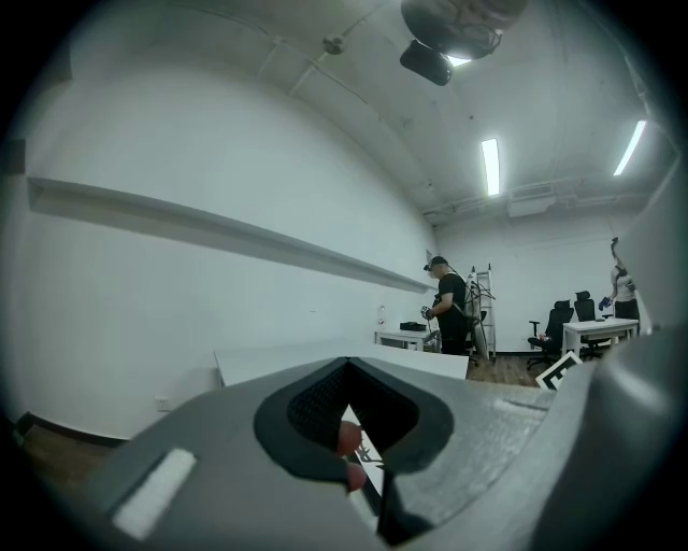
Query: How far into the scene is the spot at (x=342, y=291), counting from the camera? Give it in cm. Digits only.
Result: 141
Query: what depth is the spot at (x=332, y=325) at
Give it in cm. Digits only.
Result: 130
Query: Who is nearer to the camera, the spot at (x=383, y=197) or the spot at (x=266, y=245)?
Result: spot at (x=266, y=245)
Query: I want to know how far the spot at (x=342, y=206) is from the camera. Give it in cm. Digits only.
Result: 141
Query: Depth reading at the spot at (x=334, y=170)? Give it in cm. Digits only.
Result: 139
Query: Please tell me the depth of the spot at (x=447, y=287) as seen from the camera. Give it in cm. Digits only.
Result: 141
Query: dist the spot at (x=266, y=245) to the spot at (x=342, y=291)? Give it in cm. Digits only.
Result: 73
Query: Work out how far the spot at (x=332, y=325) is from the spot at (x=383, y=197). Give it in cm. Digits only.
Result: 169
